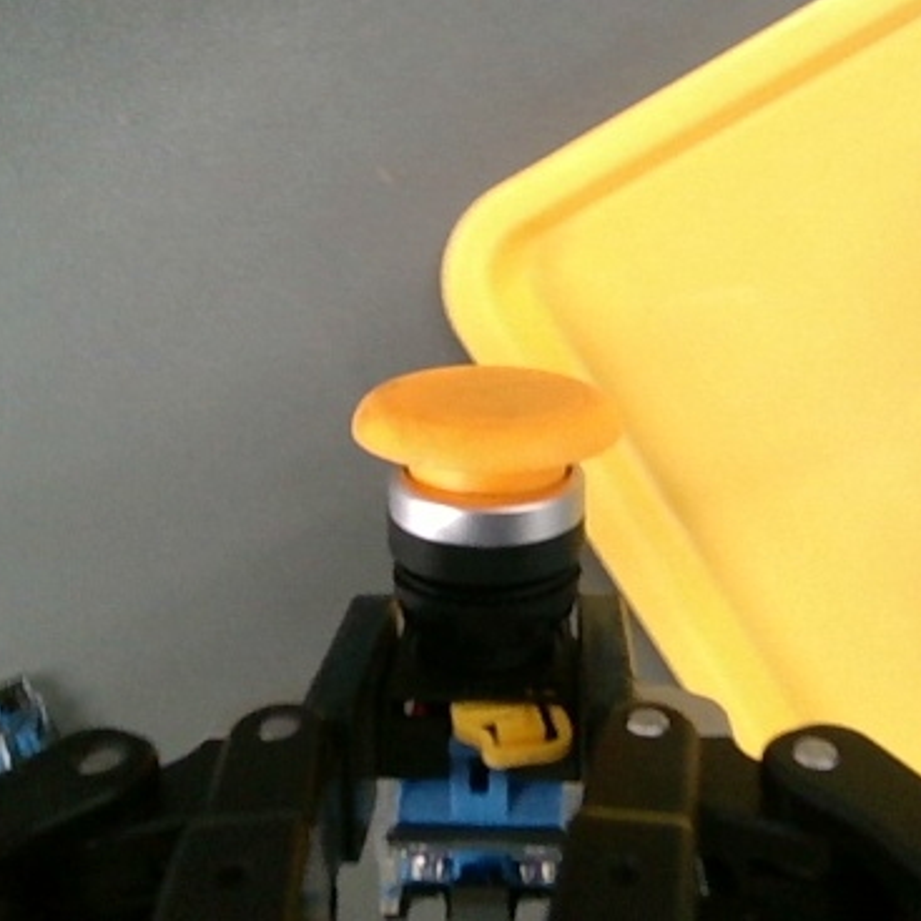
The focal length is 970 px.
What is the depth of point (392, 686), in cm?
13.7
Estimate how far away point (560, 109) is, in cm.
33.3
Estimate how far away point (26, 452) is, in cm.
38.9
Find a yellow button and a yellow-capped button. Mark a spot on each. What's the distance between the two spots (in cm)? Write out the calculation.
Yellow button: at (475, 430), depth: about 13.7 cm
Yellow-capped button: at (513, 734), depth: about 13.2 cm
Gap in the image plane: about 4.1 cm
Depth gap = 13.7 - 13.2 = 0.5 cm
Straight-line distance = sqrt(gap in the image plane^2 + depth gap^2) = sqrt(4.1^2 + 0.5^2) = 4.1 cm
